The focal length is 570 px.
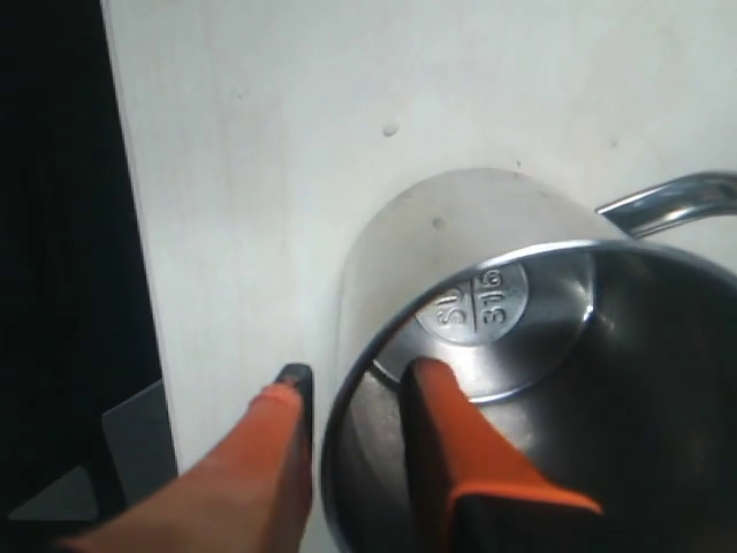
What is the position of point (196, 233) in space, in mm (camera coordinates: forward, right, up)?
(168, -50, 6)

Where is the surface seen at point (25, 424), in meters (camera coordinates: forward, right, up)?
(0.354, -0.211, -0.105)

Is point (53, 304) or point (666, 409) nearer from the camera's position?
point (666, 409)

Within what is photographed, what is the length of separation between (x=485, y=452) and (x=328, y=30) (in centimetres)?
11.3

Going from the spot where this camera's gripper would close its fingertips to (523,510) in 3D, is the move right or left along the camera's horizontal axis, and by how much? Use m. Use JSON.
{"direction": "right", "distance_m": 0.019}

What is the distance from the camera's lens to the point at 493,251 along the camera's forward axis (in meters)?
0.090

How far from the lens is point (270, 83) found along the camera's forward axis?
15.4 cm

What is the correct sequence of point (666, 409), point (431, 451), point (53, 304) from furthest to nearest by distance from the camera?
point (53, 304) > point (666, 409) > point (431, 451)

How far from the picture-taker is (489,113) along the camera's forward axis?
15.1 centimetres

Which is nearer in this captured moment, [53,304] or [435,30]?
[435,30]

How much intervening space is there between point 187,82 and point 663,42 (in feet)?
0.408

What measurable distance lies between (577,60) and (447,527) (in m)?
0.119

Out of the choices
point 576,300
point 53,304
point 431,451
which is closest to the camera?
point 431,451

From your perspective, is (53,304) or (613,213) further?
(53,304)

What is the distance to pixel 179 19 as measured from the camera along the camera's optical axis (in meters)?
0.151

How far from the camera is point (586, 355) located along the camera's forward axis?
0.573 ft

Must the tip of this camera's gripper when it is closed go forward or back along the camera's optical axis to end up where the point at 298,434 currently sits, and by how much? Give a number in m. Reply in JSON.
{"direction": "back", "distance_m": 0.031}

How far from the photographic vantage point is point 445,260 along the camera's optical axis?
96 mm

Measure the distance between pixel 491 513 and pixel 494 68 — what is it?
11.5 cm

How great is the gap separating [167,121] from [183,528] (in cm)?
12.3

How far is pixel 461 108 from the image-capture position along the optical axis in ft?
0.499

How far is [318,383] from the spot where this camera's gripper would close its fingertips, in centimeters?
6.6

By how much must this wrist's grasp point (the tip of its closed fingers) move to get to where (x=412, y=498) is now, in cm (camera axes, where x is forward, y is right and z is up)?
(-1.0, 0.9, -1.5)

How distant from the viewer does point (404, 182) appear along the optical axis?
0.160 metres

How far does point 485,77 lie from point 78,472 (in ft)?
1.254

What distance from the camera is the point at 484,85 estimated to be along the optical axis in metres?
0.150

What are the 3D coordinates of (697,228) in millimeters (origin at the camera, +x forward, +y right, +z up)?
(162, 93, 7)
